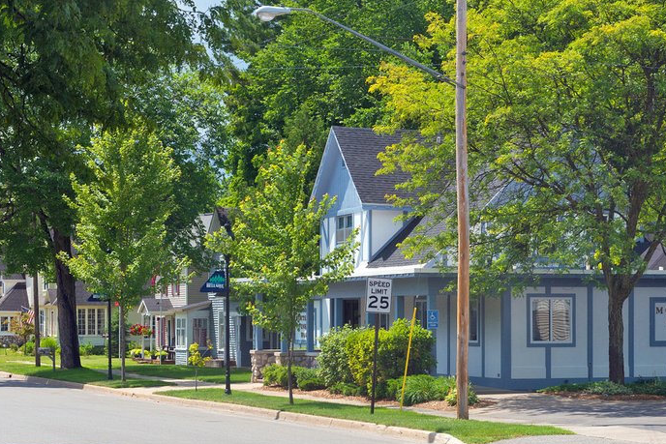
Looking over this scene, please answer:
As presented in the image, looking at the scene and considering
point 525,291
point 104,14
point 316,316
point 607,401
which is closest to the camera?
point 104,14

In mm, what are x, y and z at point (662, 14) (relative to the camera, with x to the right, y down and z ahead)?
(7826, -4942, 26544)

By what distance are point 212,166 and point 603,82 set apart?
28.1 metres

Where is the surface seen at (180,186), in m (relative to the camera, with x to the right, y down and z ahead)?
(-6.52, -1.53, 47.71)

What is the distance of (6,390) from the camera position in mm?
35897

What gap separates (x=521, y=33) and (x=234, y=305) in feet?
89.9

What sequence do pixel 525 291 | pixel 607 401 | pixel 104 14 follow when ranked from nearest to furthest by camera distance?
1. pixel 104 14
2. pixel 607 401
3. pixel 525 291

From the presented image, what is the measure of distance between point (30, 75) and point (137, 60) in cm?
151

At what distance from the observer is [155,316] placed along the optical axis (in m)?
70.1

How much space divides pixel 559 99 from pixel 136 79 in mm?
13413

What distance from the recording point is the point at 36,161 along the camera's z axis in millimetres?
41375

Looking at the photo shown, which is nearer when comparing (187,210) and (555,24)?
(555,24)

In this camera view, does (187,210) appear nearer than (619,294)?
No

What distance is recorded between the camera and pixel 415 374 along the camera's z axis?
97.2 ft

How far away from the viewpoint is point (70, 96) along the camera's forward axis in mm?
15524

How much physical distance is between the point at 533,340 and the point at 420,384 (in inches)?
265

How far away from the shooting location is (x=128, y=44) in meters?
16.1

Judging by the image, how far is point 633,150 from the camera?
27.1 m

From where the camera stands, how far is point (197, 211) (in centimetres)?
4788

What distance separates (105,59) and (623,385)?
18.0 m

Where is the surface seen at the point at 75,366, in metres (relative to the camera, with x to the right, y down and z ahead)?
(-10.84, 6.06, 46.87)

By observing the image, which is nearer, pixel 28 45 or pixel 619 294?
pixel 28 45

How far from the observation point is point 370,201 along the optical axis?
3682 centimetres
